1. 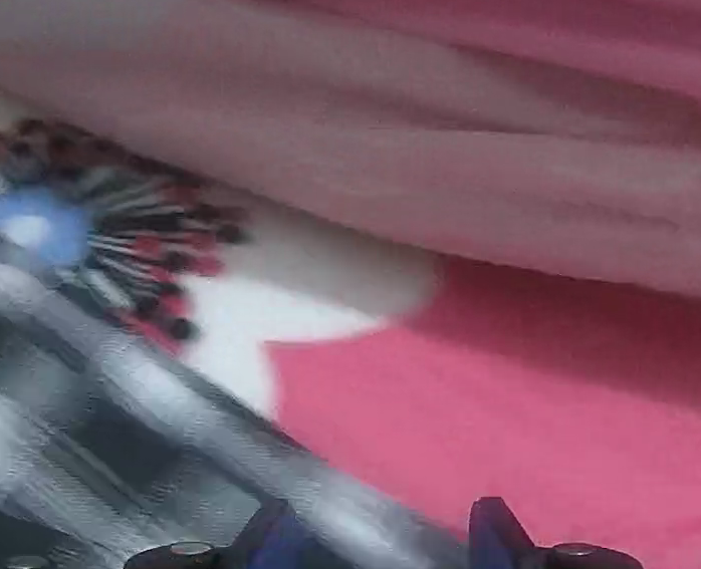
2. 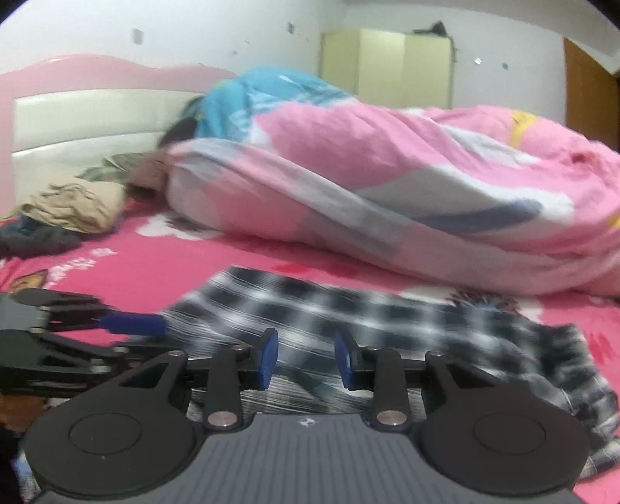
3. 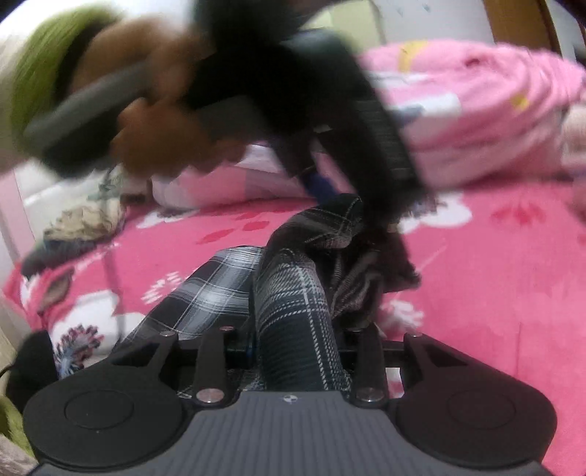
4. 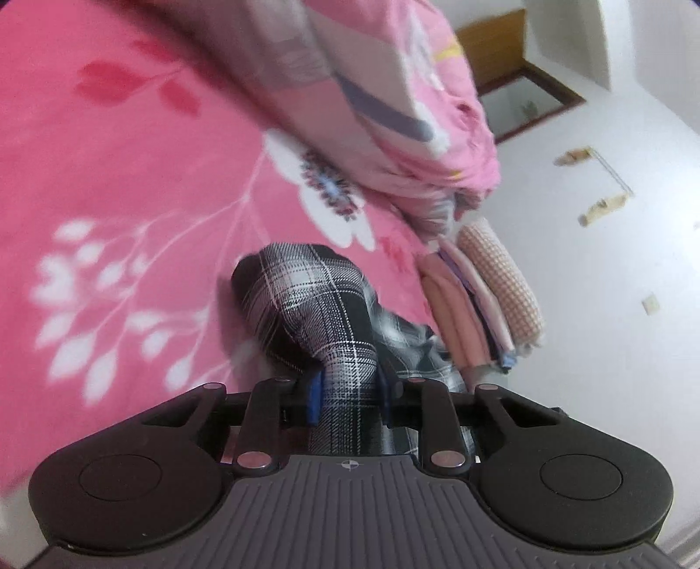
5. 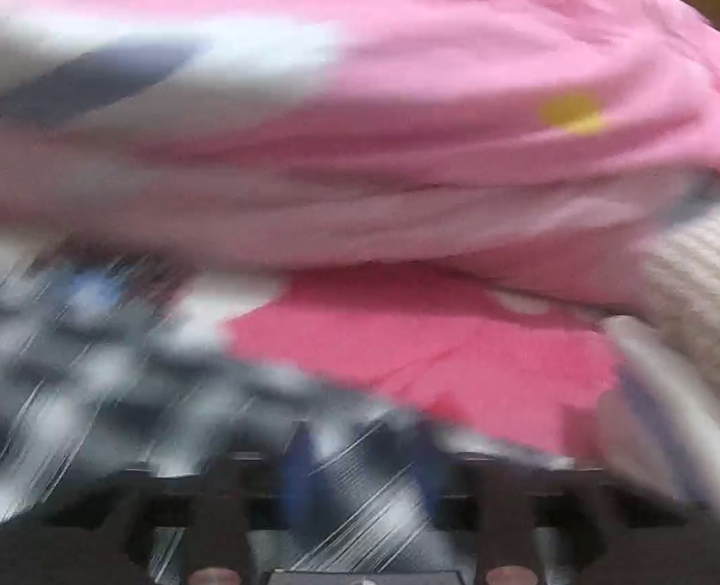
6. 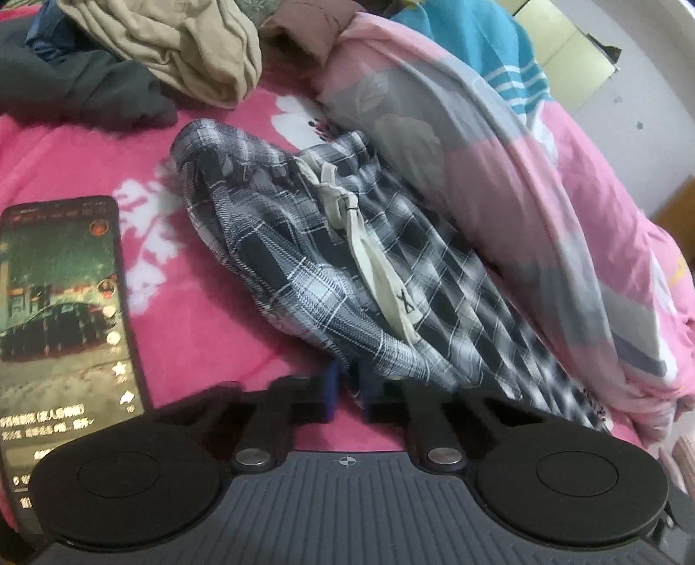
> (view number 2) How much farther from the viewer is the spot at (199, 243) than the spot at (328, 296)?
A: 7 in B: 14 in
A
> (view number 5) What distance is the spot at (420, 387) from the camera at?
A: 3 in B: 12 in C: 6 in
B
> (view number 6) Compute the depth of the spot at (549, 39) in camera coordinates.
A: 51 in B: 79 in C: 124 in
A
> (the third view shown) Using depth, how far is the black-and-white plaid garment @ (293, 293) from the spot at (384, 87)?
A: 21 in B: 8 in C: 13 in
A
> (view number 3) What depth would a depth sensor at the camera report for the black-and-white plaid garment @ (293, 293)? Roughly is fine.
4 in
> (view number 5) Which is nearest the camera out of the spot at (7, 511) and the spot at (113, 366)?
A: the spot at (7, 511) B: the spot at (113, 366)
A
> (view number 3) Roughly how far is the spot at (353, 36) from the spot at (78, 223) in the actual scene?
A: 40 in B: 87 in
B
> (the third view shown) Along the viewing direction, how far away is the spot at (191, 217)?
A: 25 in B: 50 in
A
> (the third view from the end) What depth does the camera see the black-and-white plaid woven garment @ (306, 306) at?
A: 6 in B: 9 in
A
